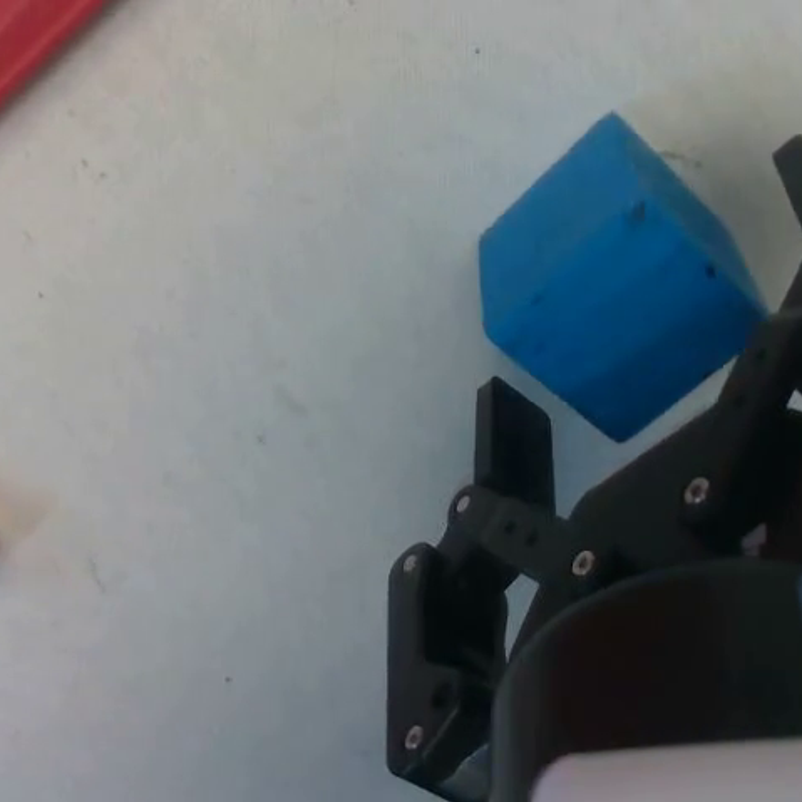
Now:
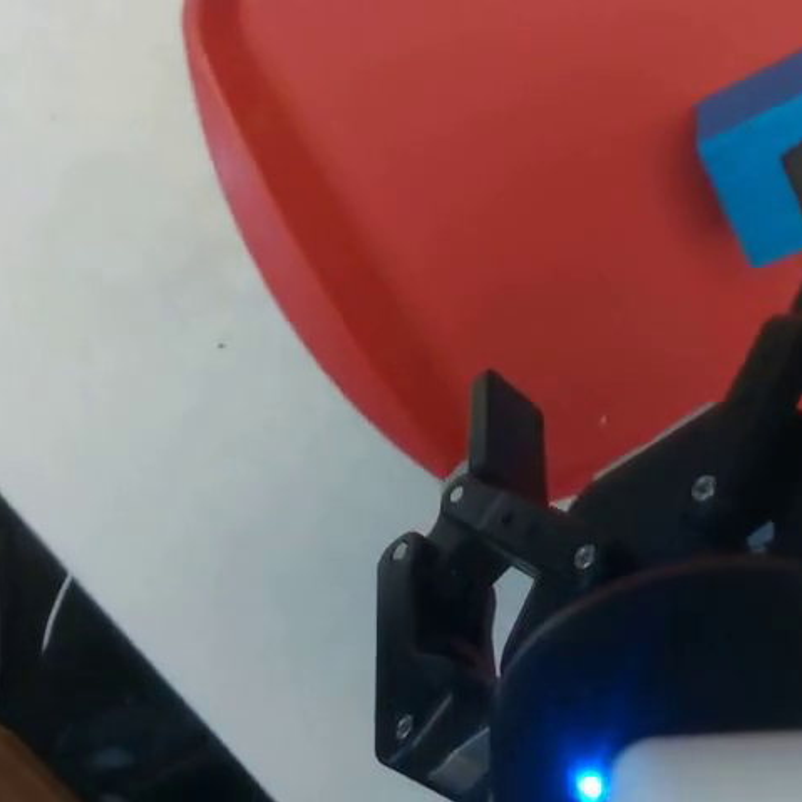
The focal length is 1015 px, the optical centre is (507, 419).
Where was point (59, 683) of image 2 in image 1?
out of view
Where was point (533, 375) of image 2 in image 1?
out of view
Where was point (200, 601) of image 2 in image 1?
out of view
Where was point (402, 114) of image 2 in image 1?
out of view
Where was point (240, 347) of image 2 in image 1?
out of view
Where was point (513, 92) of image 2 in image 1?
out of view
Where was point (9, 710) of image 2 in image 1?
out of view
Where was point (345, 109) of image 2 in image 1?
out of view
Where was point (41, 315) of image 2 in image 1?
out of view
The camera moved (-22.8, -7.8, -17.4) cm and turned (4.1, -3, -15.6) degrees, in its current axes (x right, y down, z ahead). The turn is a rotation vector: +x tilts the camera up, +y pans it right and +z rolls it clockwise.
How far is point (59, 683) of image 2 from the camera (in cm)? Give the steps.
Match in image 1: out of view, so can't triangulate
Estimated depth ≈ 137.9 cm
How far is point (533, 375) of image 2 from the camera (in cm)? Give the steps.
Match in image 1: out of view, so can't triangulate
Estimated depth ≈ 44.1 cm
